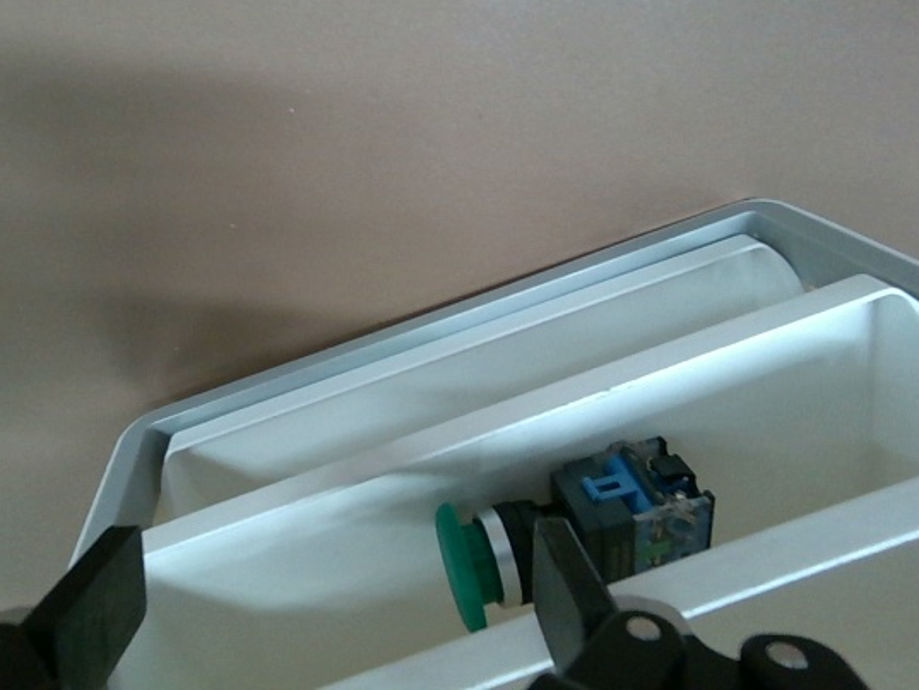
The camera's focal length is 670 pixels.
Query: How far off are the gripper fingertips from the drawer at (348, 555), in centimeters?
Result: about 4.6 centimeters
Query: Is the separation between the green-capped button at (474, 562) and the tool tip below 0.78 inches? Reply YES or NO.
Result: NO
